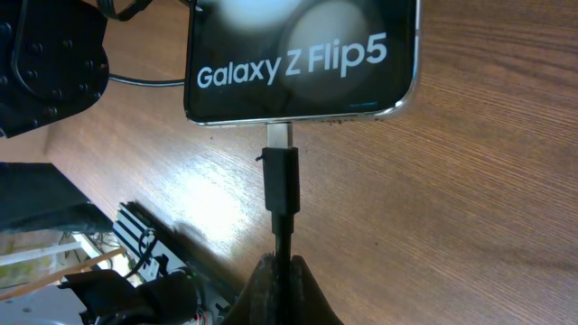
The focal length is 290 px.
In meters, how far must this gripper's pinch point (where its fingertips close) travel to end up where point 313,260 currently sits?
0.24

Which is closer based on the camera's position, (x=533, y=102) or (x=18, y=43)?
(x=18, y=43)

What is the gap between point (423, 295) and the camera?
0.860 ft

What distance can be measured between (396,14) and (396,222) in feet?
0.80

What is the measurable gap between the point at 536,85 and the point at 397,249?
0.573 feet

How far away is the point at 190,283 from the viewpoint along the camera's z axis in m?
0.36

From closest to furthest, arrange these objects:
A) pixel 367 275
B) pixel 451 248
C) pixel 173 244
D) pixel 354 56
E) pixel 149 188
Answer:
pixel 354 56 → pixel 451 248 → pixel 367 275 → pixel 173 244 → pixel 149 188

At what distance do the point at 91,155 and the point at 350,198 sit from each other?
1.688 feet

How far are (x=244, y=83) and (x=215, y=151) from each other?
1.059 feet

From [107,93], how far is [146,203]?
229 millimetres

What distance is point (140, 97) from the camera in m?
0.48

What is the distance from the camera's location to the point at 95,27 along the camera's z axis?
0.16 m

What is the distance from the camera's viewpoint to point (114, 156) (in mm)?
520

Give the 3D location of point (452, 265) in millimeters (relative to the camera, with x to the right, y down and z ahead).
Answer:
(144, 90, 251)

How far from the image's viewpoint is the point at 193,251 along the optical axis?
0.41 m

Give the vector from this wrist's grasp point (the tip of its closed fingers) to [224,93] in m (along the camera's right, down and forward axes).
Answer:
(-0.018, -0.055, -0.010)

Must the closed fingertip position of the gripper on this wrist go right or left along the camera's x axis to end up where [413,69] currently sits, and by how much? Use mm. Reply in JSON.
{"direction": "right", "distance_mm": 28}

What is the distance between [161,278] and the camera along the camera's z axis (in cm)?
34.9

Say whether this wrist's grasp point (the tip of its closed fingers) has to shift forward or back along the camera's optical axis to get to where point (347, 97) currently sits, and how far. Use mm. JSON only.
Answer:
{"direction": "back", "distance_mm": 25}

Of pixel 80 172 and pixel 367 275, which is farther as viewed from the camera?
pixel 80 172

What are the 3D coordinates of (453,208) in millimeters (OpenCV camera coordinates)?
(145, 40, 251)

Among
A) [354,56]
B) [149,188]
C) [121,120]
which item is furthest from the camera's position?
[121,120]

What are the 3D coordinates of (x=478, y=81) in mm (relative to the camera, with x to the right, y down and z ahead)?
(161, -67, 244)

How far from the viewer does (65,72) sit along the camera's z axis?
0.16m

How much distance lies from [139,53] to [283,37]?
0.50 meters

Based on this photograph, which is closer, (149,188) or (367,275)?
(367,275)

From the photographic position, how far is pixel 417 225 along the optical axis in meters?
0.27
